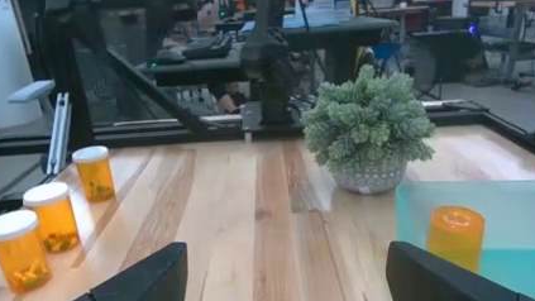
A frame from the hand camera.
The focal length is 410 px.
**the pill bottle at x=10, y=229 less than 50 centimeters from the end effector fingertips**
yes

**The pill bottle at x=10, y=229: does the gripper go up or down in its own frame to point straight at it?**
down

